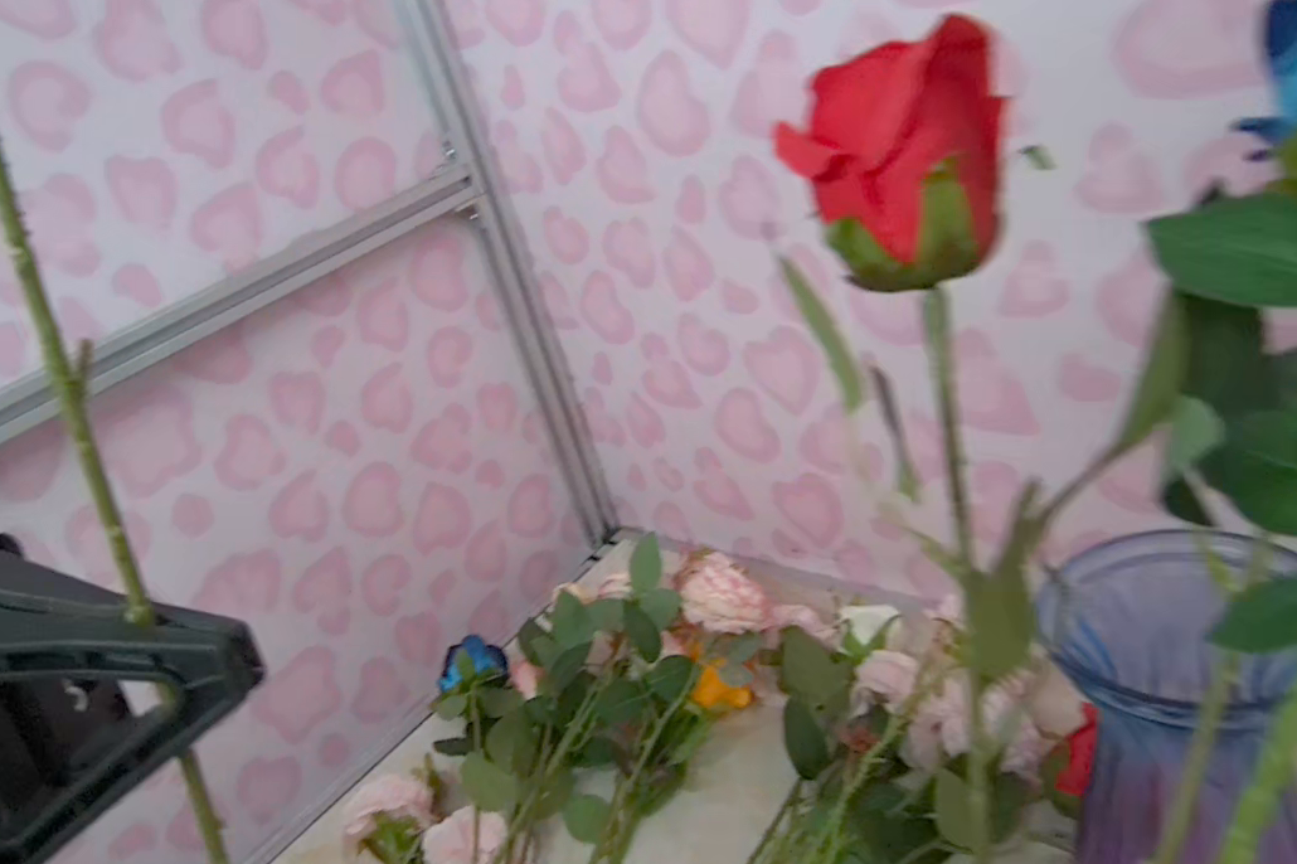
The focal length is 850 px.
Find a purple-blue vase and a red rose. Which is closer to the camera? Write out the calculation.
Purple-blue vase: at (1127, 603), depth ≈ 35.3 cm
Red rose: at (909, 116), depth ≈ 20.2 cm
Compare the depths: 20.2 < 35.3
Answer: red rose
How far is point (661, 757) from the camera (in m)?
0.63
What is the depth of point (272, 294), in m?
0.70
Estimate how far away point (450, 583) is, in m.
0.90
